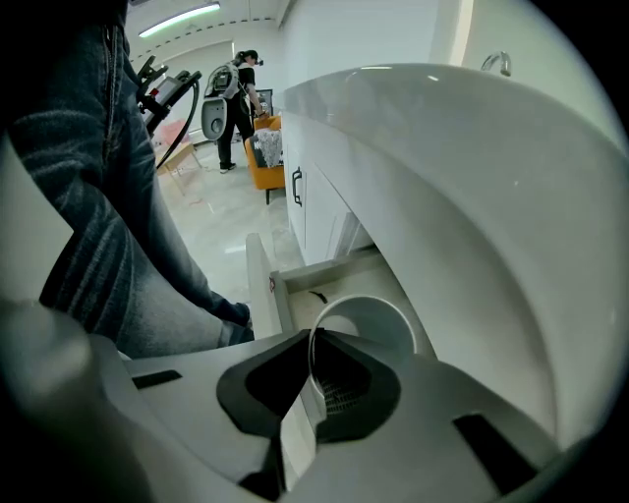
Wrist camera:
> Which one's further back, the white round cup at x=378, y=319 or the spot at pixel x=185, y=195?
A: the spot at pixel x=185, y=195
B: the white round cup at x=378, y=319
A: the spot at pixel x=185, y=195
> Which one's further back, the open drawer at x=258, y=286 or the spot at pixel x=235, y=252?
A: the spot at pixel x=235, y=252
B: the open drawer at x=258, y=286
A: the spot at pixel x=235, y=252
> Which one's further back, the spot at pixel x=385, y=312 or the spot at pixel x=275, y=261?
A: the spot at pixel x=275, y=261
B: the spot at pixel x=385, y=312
A: the spot at pixel x=275, y=261
